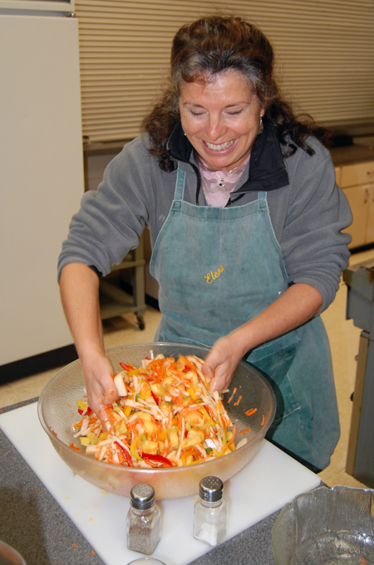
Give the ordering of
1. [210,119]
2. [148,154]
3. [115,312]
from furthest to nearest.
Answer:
[115,312] > [148,154] > [210,119]

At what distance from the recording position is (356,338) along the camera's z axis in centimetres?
338

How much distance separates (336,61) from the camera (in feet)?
15.4

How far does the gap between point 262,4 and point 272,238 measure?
10.3ft

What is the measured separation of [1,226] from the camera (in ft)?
7.98

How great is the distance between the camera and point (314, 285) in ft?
4.14

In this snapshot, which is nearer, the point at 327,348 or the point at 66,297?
the point at 66,297

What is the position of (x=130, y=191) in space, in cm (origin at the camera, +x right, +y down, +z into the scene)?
(-15, -23, 135)

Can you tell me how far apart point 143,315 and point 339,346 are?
1272 millimetres

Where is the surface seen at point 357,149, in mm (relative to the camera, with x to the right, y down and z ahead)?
(1593, -1240, 4953)

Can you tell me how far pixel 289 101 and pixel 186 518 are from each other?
106 centimetres

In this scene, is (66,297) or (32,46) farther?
(32,46)

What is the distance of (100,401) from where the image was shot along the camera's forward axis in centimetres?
100

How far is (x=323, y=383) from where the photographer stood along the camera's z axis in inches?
57.1

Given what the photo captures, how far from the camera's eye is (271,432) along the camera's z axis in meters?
1.41

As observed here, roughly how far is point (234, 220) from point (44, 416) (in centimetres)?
65

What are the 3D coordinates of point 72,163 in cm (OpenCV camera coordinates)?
(-55, -58, 256)

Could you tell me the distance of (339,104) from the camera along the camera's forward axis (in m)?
5.00

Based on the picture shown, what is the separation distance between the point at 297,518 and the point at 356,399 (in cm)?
118

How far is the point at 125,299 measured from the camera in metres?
3.44

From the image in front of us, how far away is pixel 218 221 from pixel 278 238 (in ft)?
0.52

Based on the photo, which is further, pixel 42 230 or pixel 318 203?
pixel 42 230

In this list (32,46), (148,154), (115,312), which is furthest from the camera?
(115,312)
